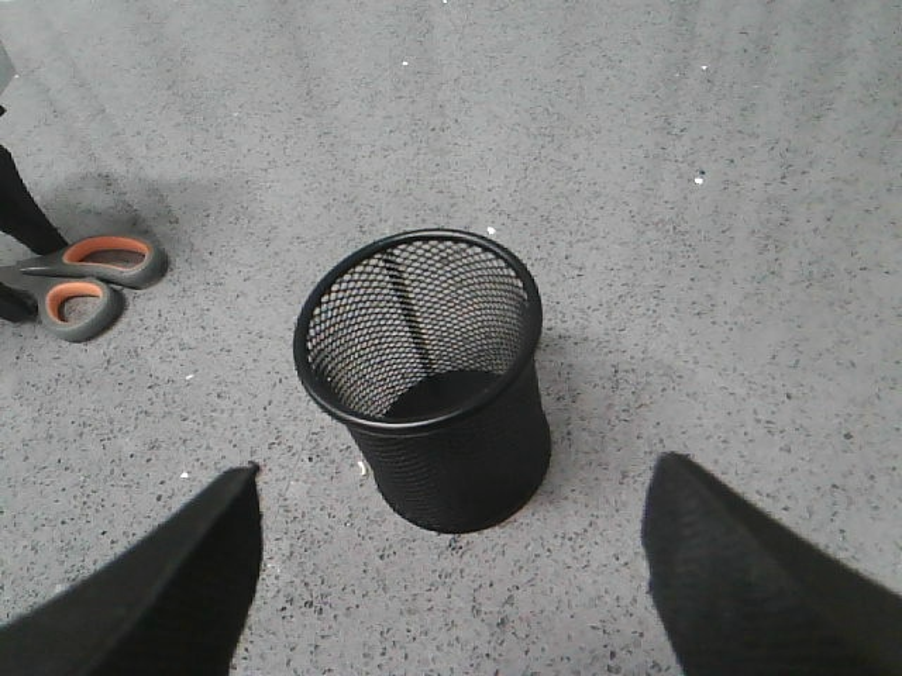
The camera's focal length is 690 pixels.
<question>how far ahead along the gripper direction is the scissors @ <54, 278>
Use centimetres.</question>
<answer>31.4</answer>
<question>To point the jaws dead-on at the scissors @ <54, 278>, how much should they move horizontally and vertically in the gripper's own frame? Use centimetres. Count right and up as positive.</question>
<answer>(-24.2, -5.3)</answer>
